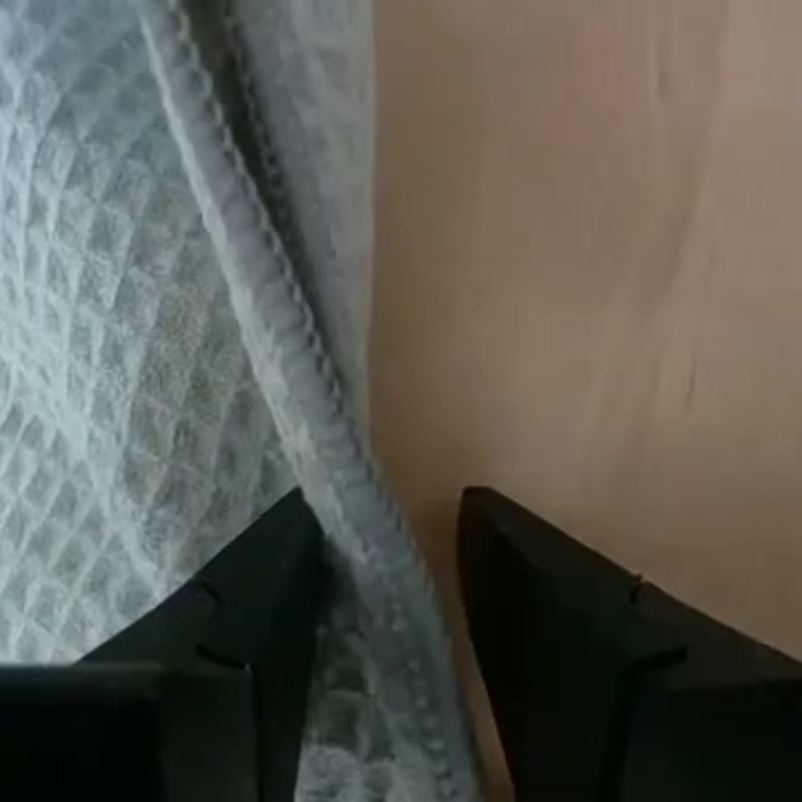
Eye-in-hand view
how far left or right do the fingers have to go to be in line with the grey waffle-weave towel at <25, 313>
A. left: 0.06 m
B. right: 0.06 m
A.
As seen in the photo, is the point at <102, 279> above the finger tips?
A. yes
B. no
A.
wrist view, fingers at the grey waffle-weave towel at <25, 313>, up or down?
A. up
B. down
A.
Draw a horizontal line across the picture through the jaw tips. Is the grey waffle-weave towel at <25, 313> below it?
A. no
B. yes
A.
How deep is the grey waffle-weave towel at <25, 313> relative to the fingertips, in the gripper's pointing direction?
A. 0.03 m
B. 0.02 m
A.
